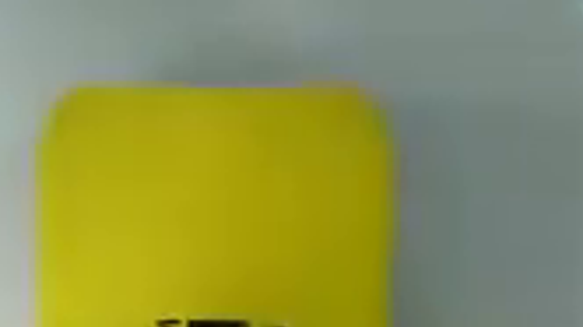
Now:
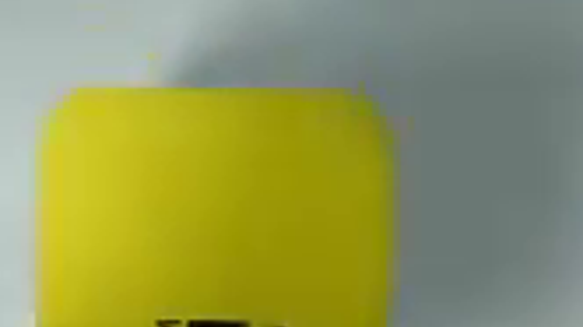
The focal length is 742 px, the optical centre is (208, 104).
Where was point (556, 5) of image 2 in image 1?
hidden
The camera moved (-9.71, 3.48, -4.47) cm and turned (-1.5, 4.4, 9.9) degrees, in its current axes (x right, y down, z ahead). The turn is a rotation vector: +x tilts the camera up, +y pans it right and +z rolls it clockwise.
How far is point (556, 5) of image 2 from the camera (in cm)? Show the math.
Same point in image 1: hidden, so can't triangulate
Depth by eye ≈ 18.1 cm
